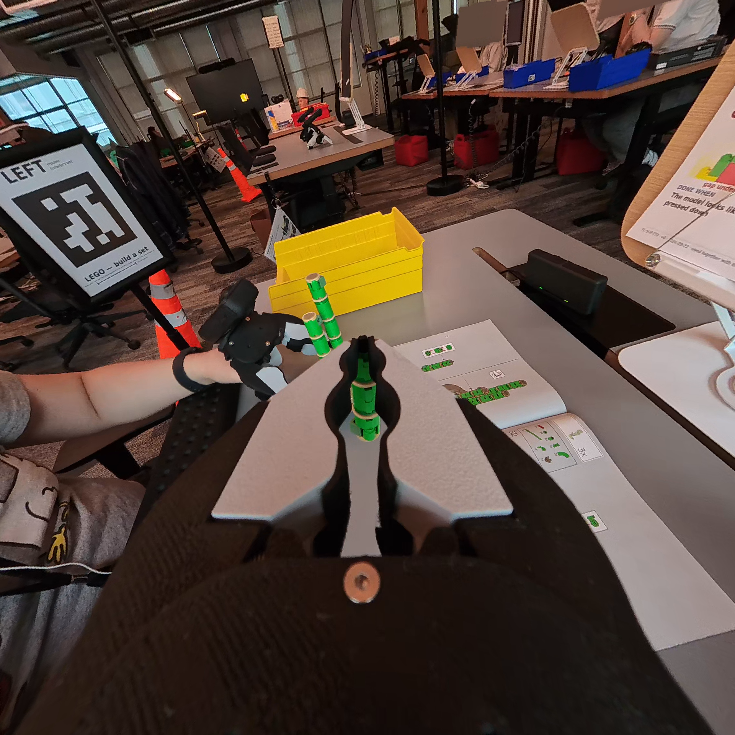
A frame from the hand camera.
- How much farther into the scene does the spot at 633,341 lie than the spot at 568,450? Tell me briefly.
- Measured from the camera, the spot at 633,341 sits behind the spot at 568,450 by 91 mm.
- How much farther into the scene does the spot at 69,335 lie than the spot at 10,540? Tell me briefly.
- Measured from the camera, the spot at 69,335 sits behind the spot at 10,540 by 1936 mm.
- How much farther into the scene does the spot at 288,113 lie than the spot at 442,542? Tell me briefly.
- Measured from the camera, the spot at 288,113 sits behind the spot at 442,542 by 3474 mm.
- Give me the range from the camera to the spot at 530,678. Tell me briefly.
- The depth of the spot at 530,678 is 41 mm.
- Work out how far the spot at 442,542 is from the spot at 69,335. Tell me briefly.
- Between the spot at 442,542 and the spot at 69,335, the distance is 3085 mm.
